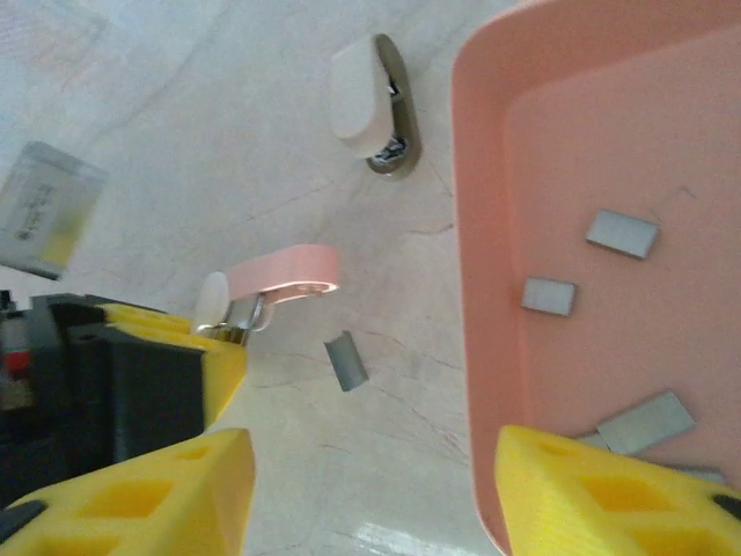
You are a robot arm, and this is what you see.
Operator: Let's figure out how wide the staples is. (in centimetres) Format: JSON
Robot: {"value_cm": 1.3}
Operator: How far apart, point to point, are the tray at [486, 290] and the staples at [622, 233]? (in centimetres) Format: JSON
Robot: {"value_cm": 5.2}
